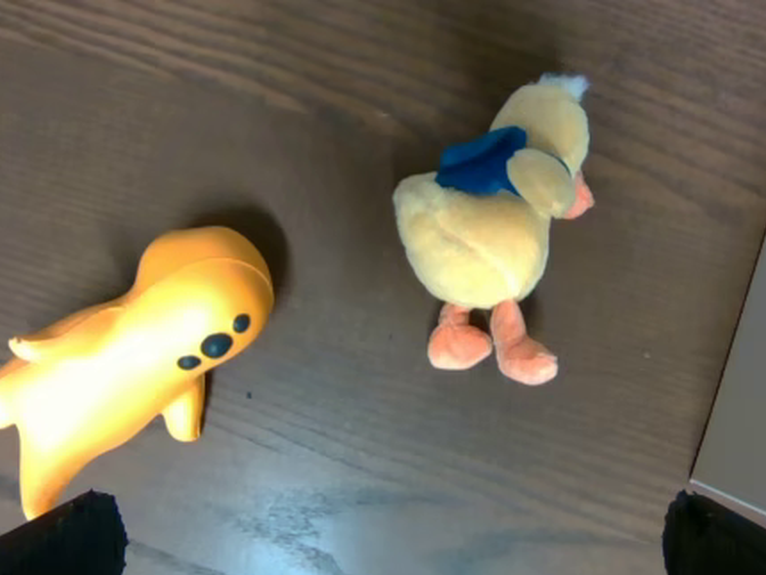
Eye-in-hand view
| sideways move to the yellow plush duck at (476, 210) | right: 39 mm |
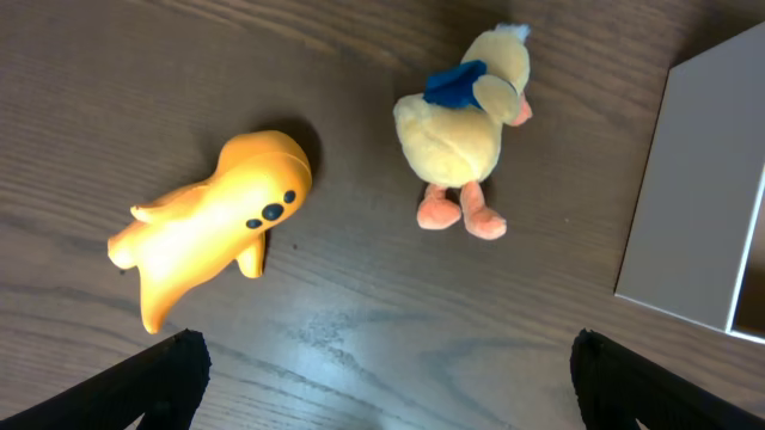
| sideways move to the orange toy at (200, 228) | left: 114 mm |
